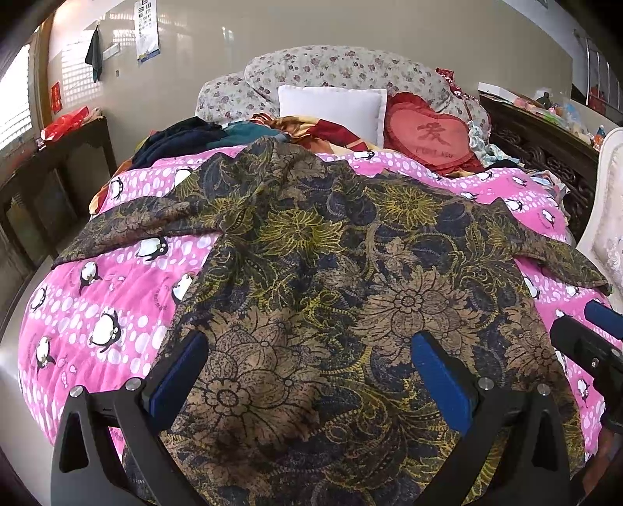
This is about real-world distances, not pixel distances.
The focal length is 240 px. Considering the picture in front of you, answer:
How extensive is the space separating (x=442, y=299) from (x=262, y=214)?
0.773ft

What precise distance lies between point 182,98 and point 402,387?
5.164 feet

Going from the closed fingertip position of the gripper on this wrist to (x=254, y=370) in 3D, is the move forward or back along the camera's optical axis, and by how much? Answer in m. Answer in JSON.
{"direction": "forward", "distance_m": 0.036}

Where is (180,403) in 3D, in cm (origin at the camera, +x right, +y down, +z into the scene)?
(-5.3, 5.7, 7.4)

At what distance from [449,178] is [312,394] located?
763 mm

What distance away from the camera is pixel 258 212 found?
28.4 centimetres

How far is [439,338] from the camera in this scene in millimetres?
202

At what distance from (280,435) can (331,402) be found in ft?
0.159

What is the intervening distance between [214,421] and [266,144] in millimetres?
352

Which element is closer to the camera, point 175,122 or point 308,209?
point 308,209

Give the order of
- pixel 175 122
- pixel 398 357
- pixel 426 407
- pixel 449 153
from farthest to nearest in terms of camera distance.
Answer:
pixel 175 122 → pixel 449 153 → pixel 398 357 → pixel 426 407

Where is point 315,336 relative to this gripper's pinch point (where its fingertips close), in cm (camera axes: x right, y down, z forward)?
(0.5, 3.1, 7.2)

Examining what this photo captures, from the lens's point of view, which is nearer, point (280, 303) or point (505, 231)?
point (280, 303)

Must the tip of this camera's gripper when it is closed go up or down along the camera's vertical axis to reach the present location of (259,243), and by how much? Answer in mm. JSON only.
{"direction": "up", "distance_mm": 55}

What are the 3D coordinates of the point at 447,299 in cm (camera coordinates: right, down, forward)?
(15.5, 4.2, 23.7)

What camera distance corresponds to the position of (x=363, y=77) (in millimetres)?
722

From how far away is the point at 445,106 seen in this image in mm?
750

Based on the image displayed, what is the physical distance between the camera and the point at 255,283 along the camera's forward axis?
225 millimetres

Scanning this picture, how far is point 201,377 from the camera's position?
0.155 metres

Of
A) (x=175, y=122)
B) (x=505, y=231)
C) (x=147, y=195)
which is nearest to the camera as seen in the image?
(x=505, y=231)

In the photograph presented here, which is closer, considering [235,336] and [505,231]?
[235,336]

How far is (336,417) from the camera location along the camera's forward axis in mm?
155

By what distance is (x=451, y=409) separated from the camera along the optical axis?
0.212 feet

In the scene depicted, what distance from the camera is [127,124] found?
1.068m

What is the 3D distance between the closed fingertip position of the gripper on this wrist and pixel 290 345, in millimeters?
76

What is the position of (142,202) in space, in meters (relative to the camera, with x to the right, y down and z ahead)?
(-0.276, -0.097, 0.315)

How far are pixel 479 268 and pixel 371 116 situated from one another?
2.331ft
